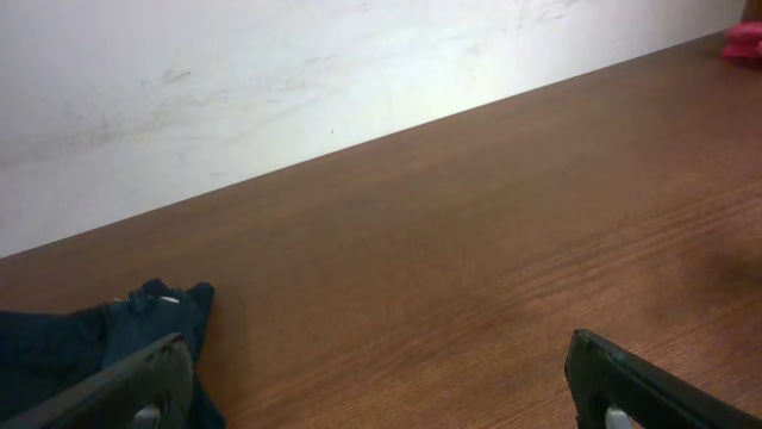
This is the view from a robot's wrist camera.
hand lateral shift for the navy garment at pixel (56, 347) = left 26.4 cm
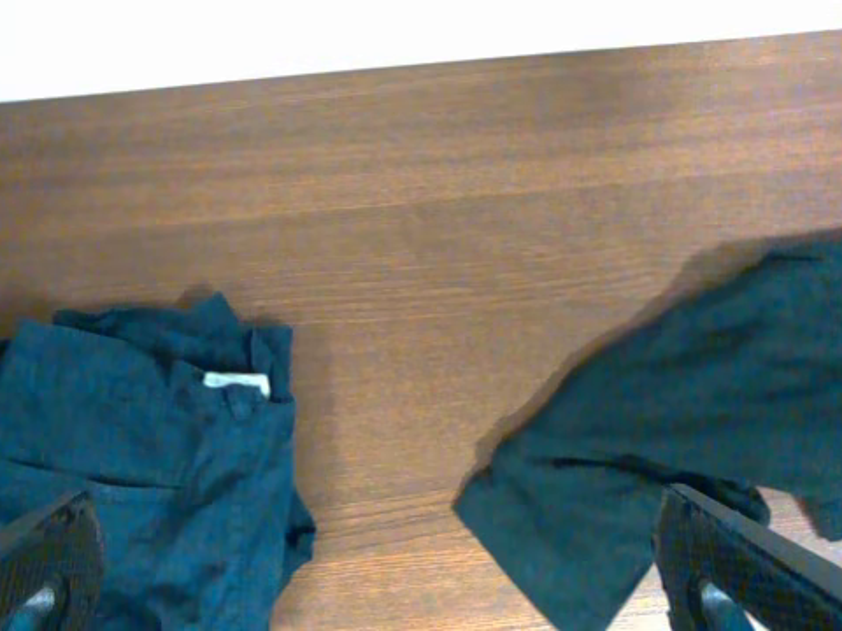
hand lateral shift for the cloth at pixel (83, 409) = left 20.9 cm
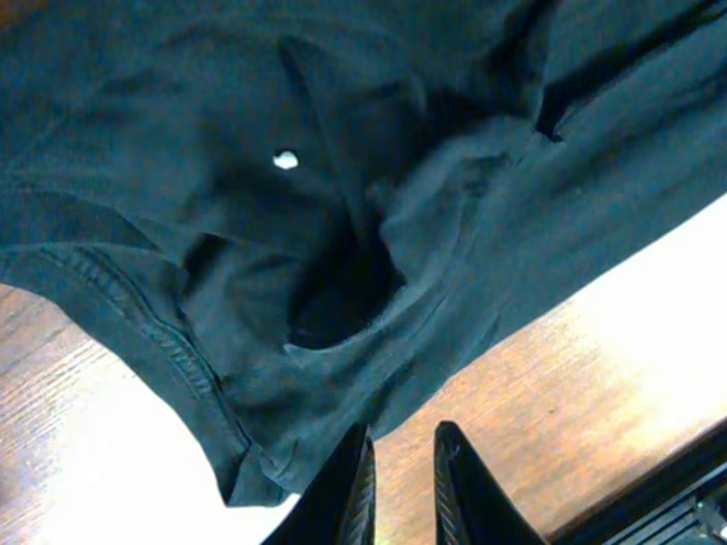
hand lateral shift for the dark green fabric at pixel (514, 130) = right 4.0 cm
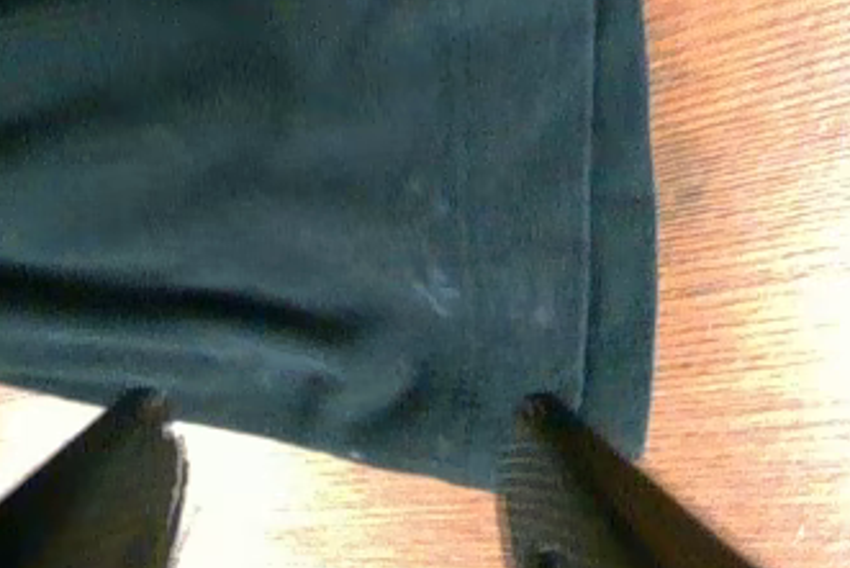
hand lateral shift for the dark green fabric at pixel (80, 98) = left 5.3 cm
